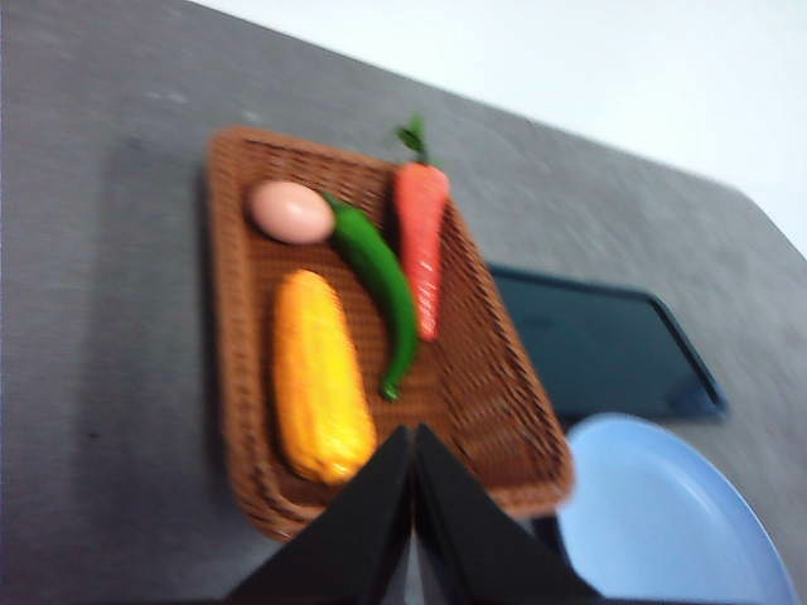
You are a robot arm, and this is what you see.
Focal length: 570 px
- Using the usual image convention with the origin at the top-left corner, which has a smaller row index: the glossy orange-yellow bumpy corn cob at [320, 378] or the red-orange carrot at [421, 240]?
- The red-orange carrot
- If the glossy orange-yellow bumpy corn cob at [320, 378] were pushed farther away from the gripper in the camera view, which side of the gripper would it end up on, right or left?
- Left
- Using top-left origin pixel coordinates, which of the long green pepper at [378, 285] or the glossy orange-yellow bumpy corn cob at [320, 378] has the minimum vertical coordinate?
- The long green pepper
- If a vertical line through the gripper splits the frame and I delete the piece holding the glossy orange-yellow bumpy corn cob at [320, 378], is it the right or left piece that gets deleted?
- Left
